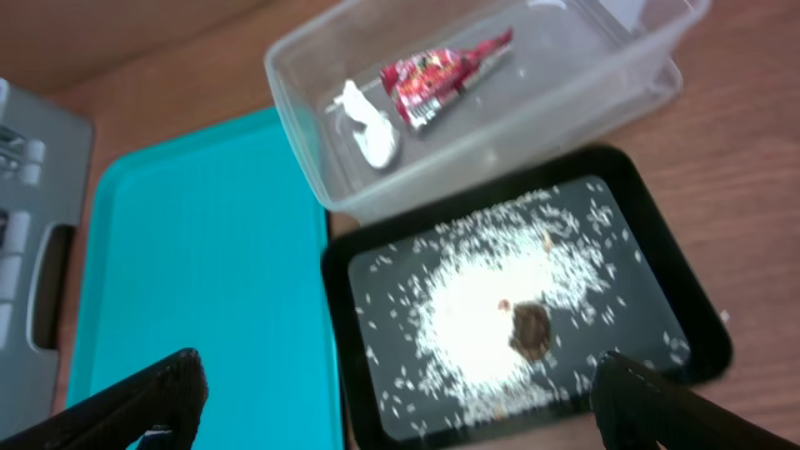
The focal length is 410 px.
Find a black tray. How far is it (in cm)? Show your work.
Pixel: (659, 326)
Opposite edges: (337, 348), (681, 254)
Size in pixels = √((681 - 337)² + (348 - 254)²) = 357 px
True size ≈ 27.4 cm
Depth = focal length · true size / size in pixels = 410 · 27.4 / 357 = 31.5 cm
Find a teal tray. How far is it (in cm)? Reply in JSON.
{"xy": [204, 279], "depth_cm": 43.4}
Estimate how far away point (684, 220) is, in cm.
32.8
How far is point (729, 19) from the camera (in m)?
0.370
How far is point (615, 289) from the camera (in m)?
0.324
